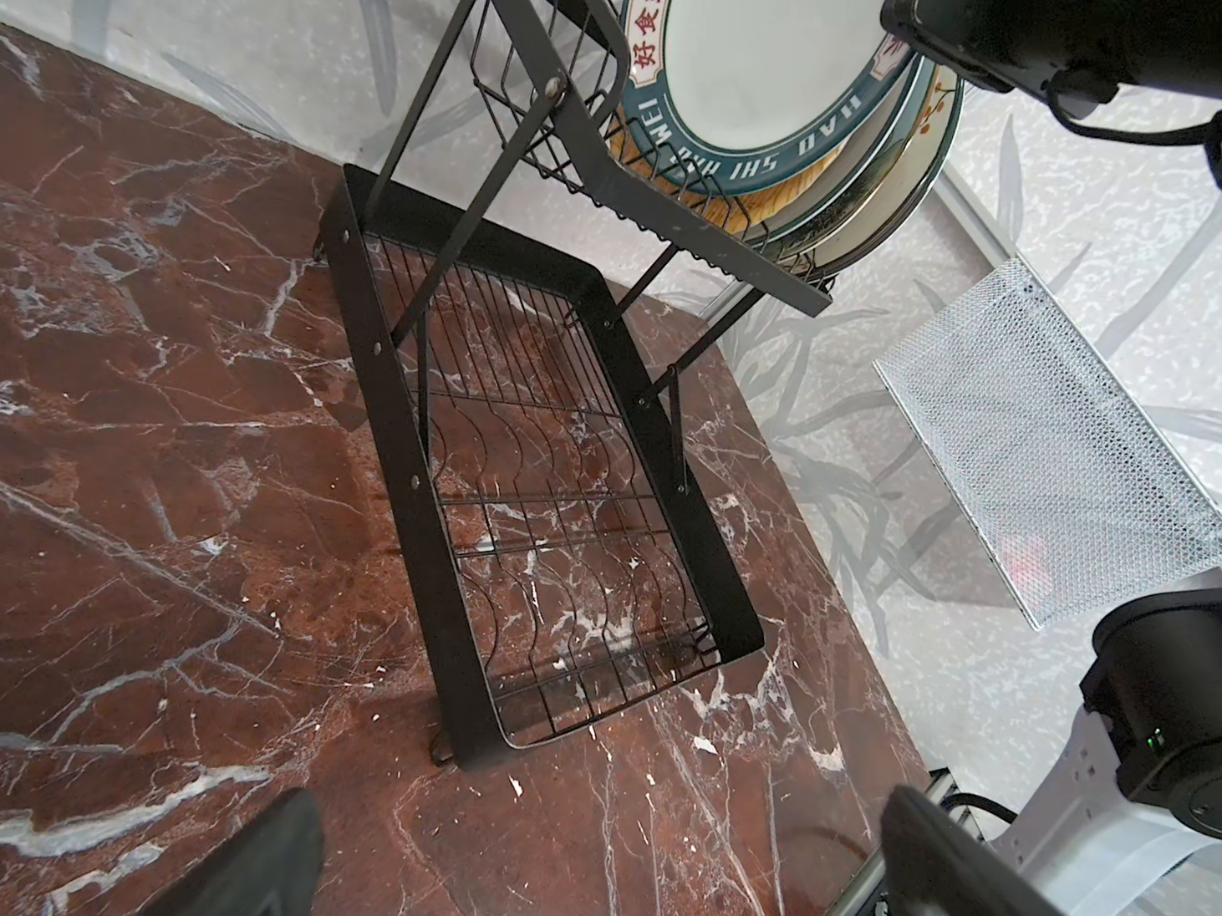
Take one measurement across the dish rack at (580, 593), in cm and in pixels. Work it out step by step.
True size ≈ 33.9 cm
Edges: (367, 407), (829, 301)
Size in the image = √((829 − 367)² + (407 − 301)²) = 474 px
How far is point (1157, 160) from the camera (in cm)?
62.1
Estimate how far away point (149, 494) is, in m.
0.295
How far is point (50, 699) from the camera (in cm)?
23.5
